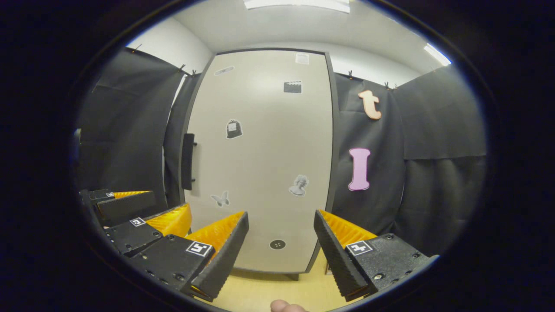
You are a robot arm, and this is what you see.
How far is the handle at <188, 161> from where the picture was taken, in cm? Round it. Around 28 centimetres
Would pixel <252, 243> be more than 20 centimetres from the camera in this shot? Yes
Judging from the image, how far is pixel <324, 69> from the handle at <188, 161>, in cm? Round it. Around 44 centimetres
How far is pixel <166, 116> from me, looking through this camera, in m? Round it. Around 0.78 metres
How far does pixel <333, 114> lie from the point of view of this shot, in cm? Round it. Around 29 centimetres
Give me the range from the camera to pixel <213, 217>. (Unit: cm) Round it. Around 30 centimetres
